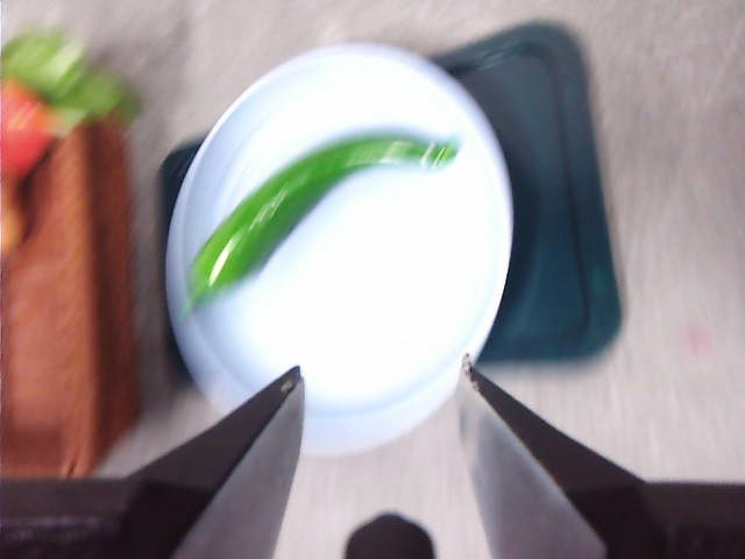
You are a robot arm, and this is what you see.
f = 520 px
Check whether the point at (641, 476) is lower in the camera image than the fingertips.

Yes.

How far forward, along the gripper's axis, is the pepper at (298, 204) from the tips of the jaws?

Approx. 15.6 centimeters.

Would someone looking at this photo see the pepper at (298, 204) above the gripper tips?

Yes.

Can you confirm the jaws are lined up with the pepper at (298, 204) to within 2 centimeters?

no

